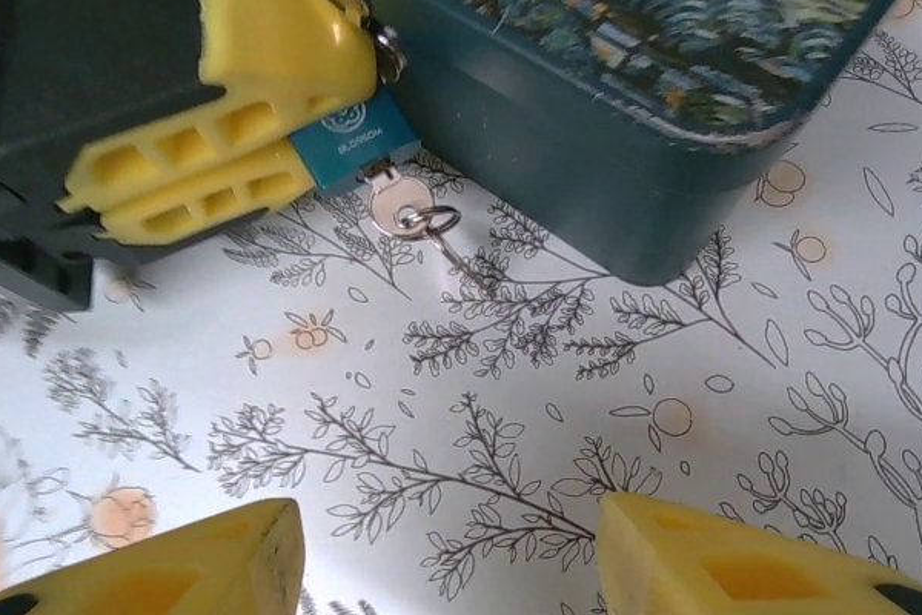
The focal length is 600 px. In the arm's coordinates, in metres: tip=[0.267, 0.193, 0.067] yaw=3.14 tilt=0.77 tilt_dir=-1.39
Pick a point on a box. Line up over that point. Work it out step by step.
Box: at (609, 157)
Spot straight below the gripper: (487, 512)
Error right in the image ≈ 0.030 m
Error up in the image ≈ 0.059 m
Image right, in the arm's axes = (cos(yaw), sin(yaw)) = (cos(3.14), sin(3.14)) = (-1.000, 0.002)
Image up, in the arm's axes = (-sin(yaw), cos(yaw)) = (-0.002, -1.000)
Move = error right × image right + error up × image up = 0.030 × (-1.000, 0.002) + 0.059 × (-0.002, -1.000) = (-0.030, -0.059) m
Target = tip + move = (0.267, 0.193) + (-0.030, -0.059) = (0.237, 0.134) m
Length of the move = √((-0.030)² + (-0.059)²) = 0.066 m
Lined up before the move (within 0.02 m)? 0.066 ≥ 0.02, so no
